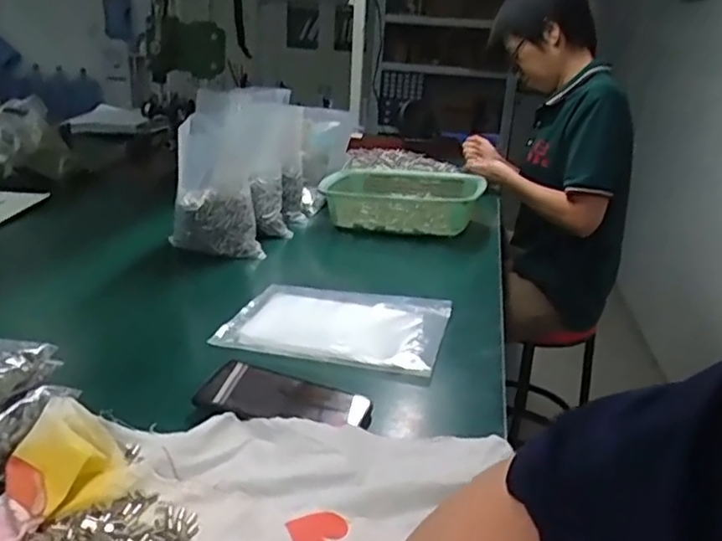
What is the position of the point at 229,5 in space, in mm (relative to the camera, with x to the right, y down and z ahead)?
(-375, -754, 1810)

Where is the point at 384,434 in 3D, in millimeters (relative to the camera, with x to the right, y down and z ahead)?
(22, 154, 597)

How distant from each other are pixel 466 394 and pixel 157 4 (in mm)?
1332

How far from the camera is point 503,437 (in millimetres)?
587

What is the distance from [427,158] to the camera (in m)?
1.71

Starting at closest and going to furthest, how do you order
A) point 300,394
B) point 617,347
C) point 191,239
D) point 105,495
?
point 105,495 → point 300,394 → point 191,239 → point 617,347

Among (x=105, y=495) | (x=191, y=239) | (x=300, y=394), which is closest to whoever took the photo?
(x=105, y=495)

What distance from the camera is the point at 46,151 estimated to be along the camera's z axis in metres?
1.35

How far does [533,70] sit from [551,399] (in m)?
0.99

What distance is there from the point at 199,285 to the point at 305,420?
1.846ft

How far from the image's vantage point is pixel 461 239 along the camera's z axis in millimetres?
1146

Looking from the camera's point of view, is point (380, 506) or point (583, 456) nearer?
point (583, 456)

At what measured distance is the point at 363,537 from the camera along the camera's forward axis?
0.47m

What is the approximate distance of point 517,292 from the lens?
148.1 cm

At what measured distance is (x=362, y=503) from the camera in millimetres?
499

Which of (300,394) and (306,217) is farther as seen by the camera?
(306,217)

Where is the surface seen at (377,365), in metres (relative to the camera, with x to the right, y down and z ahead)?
(0.018, 0.106, 0.707)

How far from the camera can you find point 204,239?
1.01 m

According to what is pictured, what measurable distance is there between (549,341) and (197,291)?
2.699ft

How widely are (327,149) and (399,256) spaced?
1.057 ft

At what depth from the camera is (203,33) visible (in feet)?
5.13

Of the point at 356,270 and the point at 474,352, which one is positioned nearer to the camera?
the point at 474,352

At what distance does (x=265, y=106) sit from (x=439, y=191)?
384mm
